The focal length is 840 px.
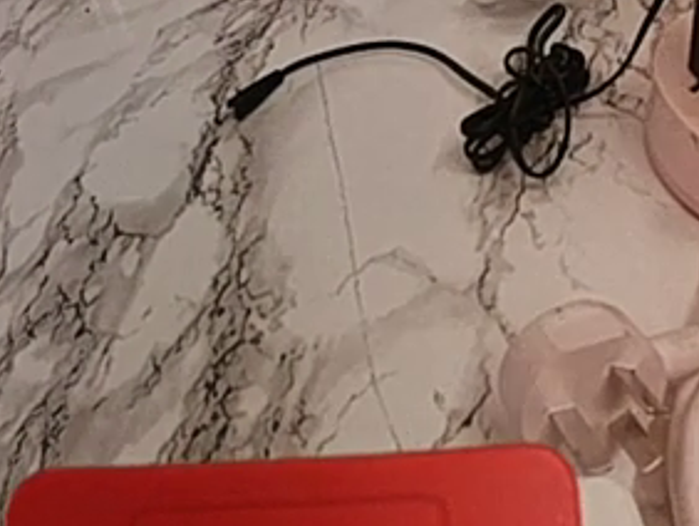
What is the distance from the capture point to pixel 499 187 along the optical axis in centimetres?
26.0

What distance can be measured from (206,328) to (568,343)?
11.1cm

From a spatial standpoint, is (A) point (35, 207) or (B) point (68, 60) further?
(B) point (68, 60)

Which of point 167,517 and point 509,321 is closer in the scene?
point 167,517

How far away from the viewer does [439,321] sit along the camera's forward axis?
22.9 centimetres

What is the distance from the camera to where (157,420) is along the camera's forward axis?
0.22 meters

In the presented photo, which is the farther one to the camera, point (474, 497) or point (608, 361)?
point (608, 361)

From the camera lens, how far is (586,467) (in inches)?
7.26

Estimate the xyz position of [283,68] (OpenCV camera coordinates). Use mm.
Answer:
(-25, -75, 318)

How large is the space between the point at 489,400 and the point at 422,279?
0.148 feet

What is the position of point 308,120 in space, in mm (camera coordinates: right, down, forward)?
(-14, -51, 298)

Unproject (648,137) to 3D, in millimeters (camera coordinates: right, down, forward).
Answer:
(95, -41, 255)

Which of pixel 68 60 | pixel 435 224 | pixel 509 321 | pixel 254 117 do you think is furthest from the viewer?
pixel 68 60

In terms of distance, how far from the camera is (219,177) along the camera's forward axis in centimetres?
28.4

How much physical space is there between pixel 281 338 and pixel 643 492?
10.6cm

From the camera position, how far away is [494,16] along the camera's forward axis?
0.33 meters

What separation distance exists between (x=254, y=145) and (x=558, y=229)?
0.368ft

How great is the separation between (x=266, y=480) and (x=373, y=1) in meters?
0.30

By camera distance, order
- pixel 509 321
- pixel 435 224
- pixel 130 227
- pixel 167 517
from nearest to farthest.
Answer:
pixel 167 517 < pixel 509 321 < pixel 435 224 < pixel 130 227

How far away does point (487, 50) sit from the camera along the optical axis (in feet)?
1.02

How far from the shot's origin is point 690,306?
8.59 inches

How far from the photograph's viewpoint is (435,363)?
0.22 meters

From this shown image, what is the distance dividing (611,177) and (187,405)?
0.15 meters
